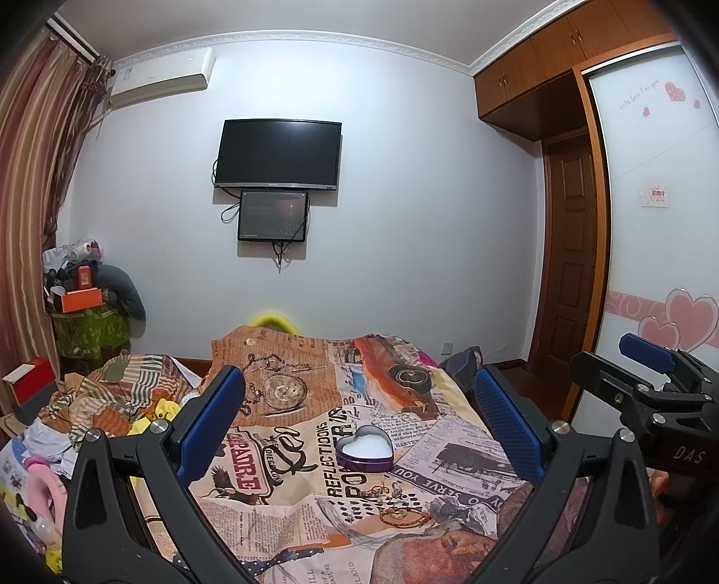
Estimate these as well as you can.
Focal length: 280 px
From the lens, the purple heart-shaped metal tin near <364, 448> is about 0.43m away.
Looking through the camera, the newspaper-print bed cover near <288, 454> is about 0.45m away.
The distance between the lens and pixel <294, 158> is 1.45m.
The camera sees pixel <325, 144> at a depth of 1.48m.
